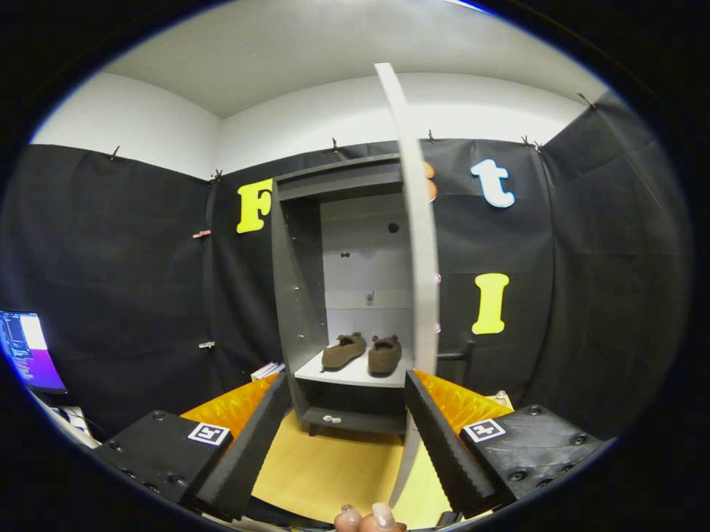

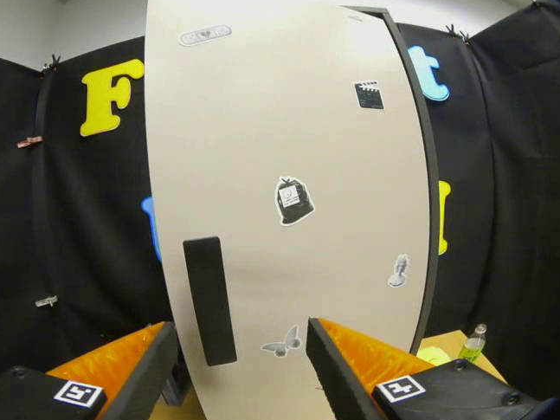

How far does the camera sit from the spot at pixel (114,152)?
Roughly 81.6 cm.
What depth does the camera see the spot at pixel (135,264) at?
About 85.0 cm.
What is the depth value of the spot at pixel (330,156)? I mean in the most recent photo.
The camera is 29.6 cm from the spot at pixel (330,156).
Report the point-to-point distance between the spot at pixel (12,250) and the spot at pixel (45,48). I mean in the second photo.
They're about 111.3 cm apart.
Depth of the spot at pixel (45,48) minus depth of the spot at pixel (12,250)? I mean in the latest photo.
About 14.9 cm further away.
